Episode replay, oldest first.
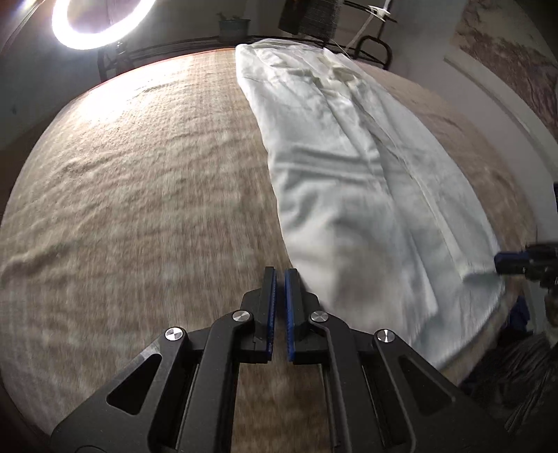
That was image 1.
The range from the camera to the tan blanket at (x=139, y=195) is 143 millimetres.
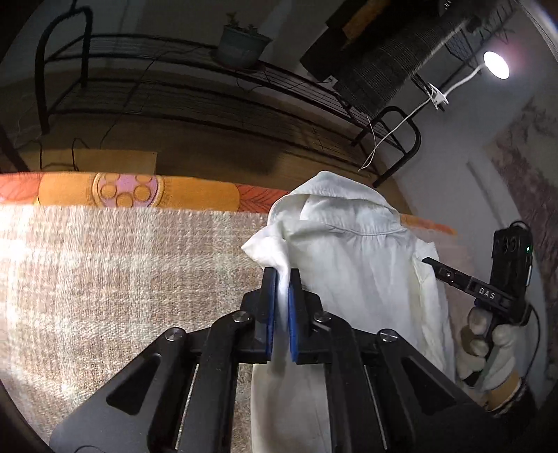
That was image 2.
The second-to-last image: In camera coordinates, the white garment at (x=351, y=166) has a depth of 179 millimetres.
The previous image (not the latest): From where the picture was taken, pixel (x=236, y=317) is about 77 millimetres away.
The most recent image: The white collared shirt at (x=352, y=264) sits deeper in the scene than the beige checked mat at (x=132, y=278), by 76 millimetres.
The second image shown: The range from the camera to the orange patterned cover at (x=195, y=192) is 134 millimetres.
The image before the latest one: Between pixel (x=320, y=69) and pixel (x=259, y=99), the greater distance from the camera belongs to pixel (x=320, y=69).
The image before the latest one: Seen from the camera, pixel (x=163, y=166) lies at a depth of 159 millimetres.
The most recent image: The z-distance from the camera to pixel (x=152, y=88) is 541 millimetres.
